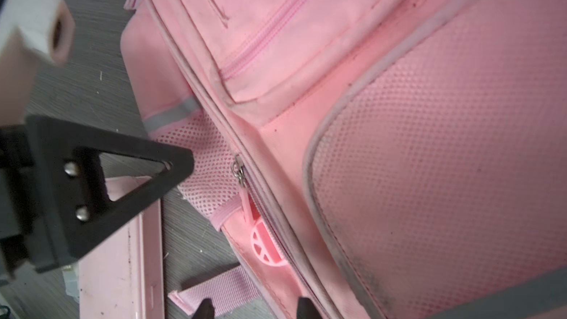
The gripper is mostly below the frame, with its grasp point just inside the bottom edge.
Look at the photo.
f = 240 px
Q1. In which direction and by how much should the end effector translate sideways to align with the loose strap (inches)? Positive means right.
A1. -1.3

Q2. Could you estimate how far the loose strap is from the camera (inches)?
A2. 7.6

